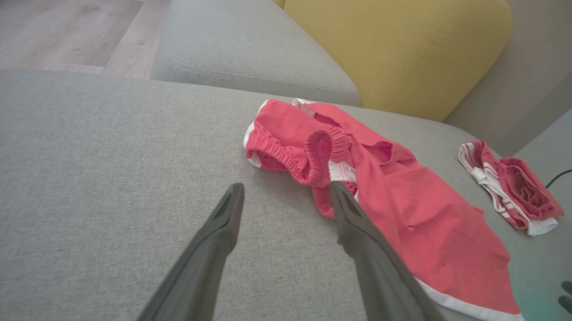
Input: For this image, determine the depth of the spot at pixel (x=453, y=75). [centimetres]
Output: 59.0 cm.
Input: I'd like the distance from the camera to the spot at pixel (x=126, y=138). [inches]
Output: The spot at pixel (x=126, y=138) sits about 8.7 in away.
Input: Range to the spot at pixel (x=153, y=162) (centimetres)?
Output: About 20.8 cm from the camera.
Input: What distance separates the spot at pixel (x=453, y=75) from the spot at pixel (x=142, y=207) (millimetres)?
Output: Straight line: 773 mm.
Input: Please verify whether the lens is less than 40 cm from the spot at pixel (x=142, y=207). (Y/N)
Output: Y.
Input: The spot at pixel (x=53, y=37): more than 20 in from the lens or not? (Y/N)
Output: Y.
